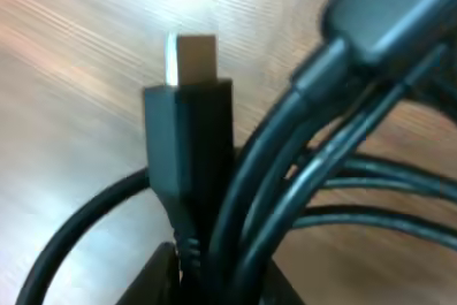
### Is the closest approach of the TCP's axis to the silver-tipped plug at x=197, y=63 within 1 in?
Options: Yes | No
No

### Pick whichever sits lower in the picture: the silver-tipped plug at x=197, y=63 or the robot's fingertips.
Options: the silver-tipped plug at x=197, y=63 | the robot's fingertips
the robot's fingertips

